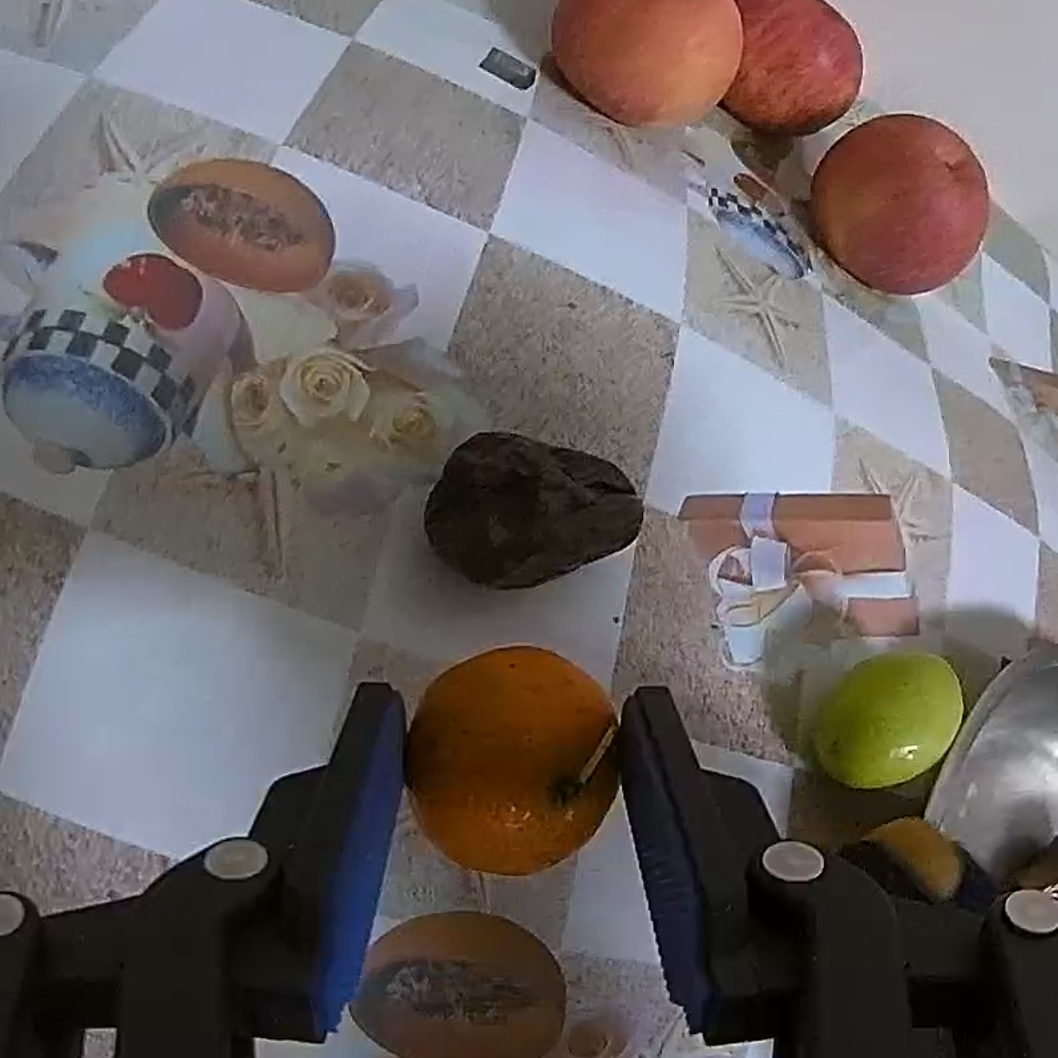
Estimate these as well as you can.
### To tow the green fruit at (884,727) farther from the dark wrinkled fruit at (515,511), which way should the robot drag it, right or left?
right

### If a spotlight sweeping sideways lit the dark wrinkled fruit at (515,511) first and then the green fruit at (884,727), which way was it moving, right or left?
right

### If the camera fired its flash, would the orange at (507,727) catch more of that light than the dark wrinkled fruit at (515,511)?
yes

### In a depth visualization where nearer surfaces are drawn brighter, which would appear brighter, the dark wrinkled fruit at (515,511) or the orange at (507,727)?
the orange

